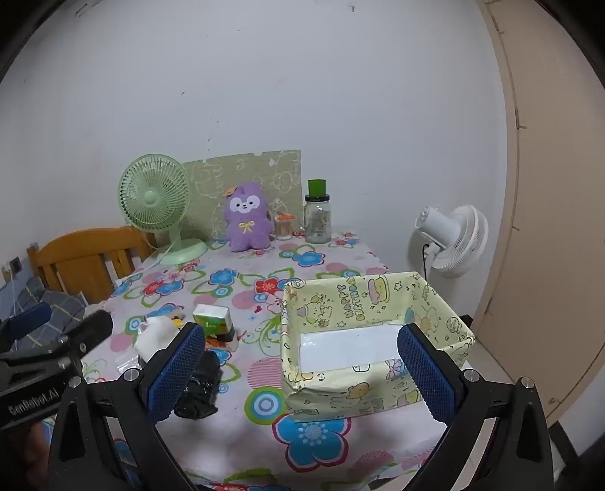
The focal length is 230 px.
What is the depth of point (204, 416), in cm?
21.5
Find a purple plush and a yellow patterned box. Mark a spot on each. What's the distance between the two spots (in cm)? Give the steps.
Purple plush: at (248, 226), depth ≈ 66.6 cm
Yellow patterned box: at (316, 306), depth ≈ 32.1 cm
Difference in the image plane ≈ 23.7 cm
Depth difference = 66.6 - 32.1 = 34.5 cm
Total distance = sqrt(difference in the image plane^2 + depth difference^2) = sqrt(23.7^2 + 34.5^2) = 41.9 cm
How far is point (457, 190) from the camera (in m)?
0.836
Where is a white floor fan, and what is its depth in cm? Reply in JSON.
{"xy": [456, 236], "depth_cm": 69.2}
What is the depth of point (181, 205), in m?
0.552
